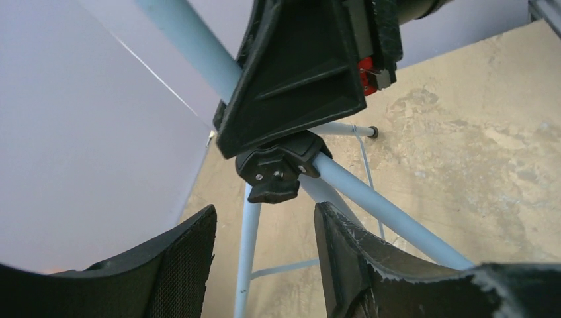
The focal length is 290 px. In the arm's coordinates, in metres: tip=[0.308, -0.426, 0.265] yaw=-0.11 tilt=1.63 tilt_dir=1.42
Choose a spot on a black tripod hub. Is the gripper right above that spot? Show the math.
Black tripod hub: pixel (278, 169)
Where the gripper would land: below the image
Error right in the image ≈ 0.004 m
Error up in the image ≈ 0.029 m
Image right, in the arm's axes = (cos(yaw), sin(yaw)) = (cos(-0.11), sin(-0.11)) = (0.994, -0.110)
Image up, in the arm's axes = (-sin(yaw), cos(yaw)) = (0.110, 0.994)
Move = error right · image right + error up · image up = 0.004 · (0.994, -0.110) + 0.029 · (0.110, 0.994) = (0.007, 0.028) m
New position = tip + move = (0.308, -0.426) + (0.007, 0.028) = (0.315, -0.398) m
Distance to move = √(0.007² + 0.028²) = 0.029 m
Lined up (within 0.02 m)? 0.029 ≥ 0.02, so no
